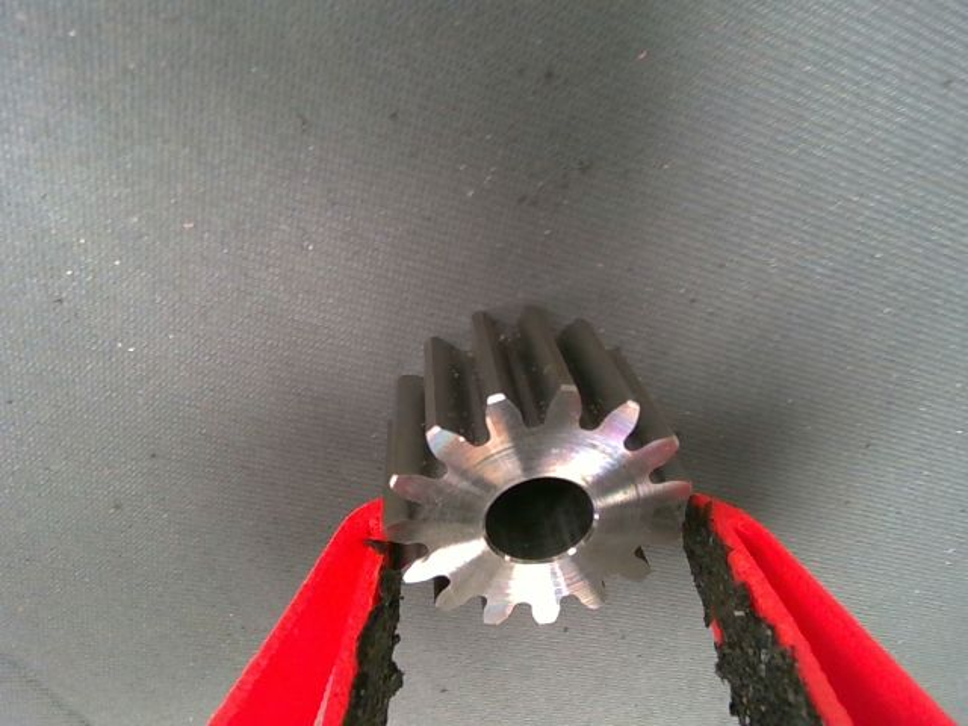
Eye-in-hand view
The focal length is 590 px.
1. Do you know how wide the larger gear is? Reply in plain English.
I'd put it at 1.6in.
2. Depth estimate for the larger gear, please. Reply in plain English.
Estimated at 2.9in.
